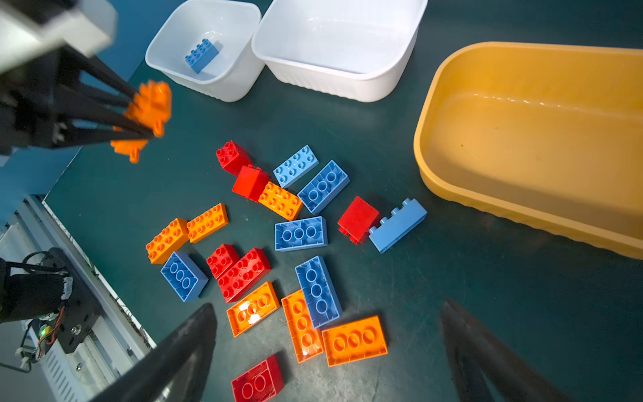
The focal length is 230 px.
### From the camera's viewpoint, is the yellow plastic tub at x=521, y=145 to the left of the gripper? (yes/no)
no

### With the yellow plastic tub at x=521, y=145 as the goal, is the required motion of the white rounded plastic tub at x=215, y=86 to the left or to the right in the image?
right

